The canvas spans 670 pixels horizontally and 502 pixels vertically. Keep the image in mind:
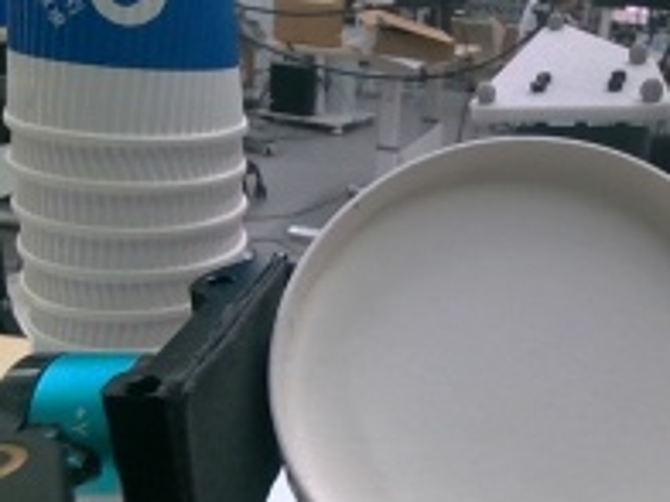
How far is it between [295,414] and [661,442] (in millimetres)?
41

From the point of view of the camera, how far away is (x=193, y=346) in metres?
0.082

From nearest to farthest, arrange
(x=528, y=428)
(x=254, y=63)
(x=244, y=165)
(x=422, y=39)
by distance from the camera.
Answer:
(x=528, y=428) → (x=244, y=165) → (x=422, y=39) → (x=254, y=63)

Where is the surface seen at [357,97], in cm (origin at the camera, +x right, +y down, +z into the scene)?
(15.9, -97.3, 482.6)

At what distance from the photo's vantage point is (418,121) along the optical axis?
11.155 ft

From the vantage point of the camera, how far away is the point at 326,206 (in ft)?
10.803

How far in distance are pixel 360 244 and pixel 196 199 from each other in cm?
17.8

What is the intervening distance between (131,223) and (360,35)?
7.795 feet

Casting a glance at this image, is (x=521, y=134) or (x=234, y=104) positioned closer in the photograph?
(x=521, y=134)

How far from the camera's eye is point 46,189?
0.257 metres

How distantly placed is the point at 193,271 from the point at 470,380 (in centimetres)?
19.5

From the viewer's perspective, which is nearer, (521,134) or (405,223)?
(405,223)

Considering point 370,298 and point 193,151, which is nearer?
point 370,298

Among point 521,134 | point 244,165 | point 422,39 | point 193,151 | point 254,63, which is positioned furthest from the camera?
point 254,63

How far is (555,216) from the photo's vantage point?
90mm

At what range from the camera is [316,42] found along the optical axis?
2.585 meters

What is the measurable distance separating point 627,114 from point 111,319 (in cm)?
18.0

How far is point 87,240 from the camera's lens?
10.15 inches

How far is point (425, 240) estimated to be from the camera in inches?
3.63

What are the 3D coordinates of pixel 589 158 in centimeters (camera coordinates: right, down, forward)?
(3.1, -1.1, 8.8)

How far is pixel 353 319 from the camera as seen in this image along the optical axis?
90mm

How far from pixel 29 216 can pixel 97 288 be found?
0.103ft

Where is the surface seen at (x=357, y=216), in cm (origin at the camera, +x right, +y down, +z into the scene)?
(0.3, -0.4, 9.3)
